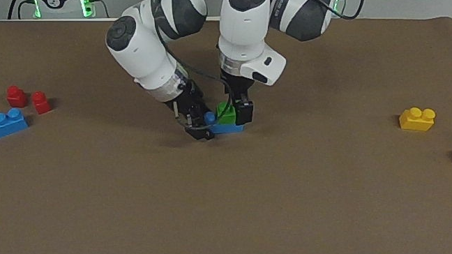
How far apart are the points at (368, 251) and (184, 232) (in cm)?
37.5
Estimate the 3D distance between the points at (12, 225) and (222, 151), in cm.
47.7
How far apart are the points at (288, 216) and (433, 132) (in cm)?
42.9
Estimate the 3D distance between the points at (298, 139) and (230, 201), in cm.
23.1
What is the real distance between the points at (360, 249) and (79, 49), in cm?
84.3
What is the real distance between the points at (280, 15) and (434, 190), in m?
0.54
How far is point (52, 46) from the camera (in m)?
1.18
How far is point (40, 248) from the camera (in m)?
0.86
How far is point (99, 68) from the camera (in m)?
1.14
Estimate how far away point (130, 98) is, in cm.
107.9
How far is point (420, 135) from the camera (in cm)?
102.4
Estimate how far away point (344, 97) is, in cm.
108.7
